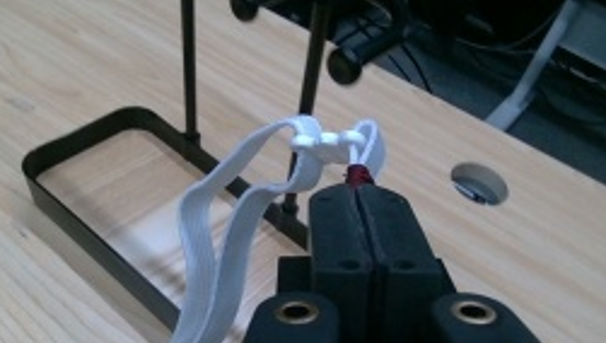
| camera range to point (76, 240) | 12.7 in |
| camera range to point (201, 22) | 21.2 in |
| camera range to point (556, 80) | 76.9 in |
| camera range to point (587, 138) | 67.6 in |
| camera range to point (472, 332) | 2.6 in |
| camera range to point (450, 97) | 67.9 in |
